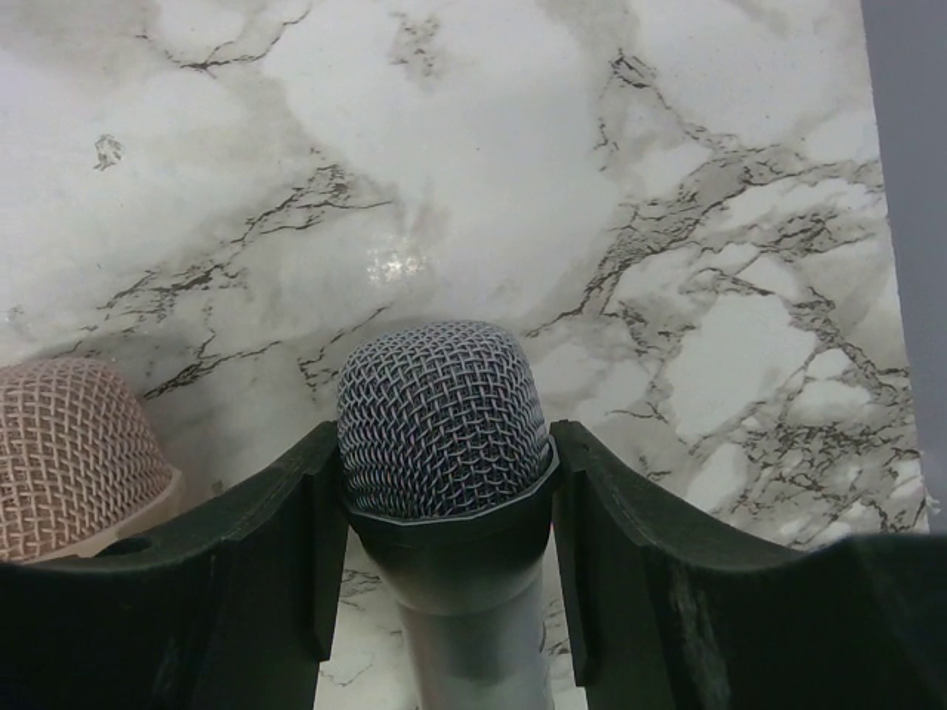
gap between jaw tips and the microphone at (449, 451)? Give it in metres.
0.042 m
